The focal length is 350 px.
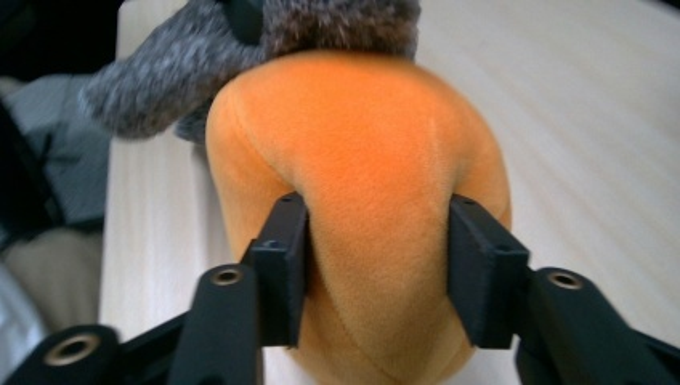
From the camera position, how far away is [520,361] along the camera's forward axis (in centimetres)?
6.9

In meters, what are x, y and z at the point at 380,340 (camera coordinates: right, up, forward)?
(0.010, -0.036, 0.084)

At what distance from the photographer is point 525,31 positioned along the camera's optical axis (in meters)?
0.371

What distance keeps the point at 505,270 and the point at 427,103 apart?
68 mm

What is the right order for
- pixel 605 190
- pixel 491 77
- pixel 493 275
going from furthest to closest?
pixel 491 77
pixel 605 190
pixel 493 275

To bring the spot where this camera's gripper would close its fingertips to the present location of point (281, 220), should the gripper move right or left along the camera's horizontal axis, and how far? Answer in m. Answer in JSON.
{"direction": "left", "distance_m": 0.022}

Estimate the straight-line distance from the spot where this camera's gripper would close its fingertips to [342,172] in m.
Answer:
0.028

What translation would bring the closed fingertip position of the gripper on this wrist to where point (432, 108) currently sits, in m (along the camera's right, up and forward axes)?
(0.022, 0.035, 0.004)

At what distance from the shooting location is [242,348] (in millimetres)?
50

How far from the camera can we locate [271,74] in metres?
0.123

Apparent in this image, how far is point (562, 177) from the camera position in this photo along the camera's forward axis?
0.785ft

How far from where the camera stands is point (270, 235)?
0.074 meters

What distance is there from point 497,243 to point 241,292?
0.168 ft

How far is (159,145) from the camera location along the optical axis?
0.828 ft

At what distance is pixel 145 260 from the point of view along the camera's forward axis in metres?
0.195

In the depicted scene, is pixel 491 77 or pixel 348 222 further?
pixel 491 77

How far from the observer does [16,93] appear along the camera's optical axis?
1339mm

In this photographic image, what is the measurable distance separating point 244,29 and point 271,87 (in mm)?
25

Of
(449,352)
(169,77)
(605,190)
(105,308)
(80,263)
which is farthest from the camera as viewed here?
(80,263)

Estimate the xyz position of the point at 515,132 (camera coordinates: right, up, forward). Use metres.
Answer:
(0.136, 0.046, 0.268)

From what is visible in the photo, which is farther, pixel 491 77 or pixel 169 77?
pixel 491 77

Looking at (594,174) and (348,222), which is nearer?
(348,222)

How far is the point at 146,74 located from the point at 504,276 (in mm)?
141

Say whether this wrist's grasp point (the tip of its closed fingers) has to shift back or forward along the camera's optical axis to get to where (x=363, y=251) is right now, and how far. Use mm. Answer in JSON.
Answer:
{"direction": "back", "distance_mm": 29}

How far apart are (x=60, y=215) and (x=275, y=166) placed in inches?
18.83

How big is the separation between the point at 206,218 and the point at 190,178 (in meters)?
0.037

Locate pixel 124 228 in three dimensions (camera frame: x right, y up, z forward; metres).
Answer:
(-0.129, -0.022, 0.208)
